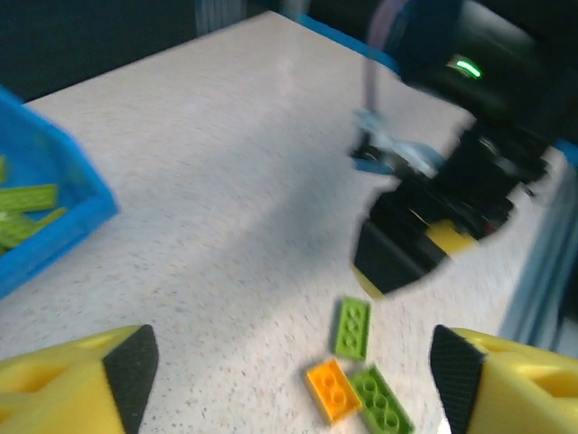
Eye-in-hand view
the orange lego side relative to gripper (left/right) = right
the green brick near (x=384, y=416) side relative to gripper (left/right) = right
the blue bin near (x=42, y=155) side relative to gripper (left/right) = left
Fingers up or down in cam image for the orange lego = down
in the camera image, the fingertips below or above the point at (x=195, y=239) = below
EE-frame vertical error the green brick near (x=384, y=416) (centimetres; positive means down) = +22.1
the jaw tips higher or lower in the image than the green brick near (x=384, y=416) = higher
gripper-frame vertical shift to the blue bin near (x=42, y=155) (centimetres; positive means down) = +4.5
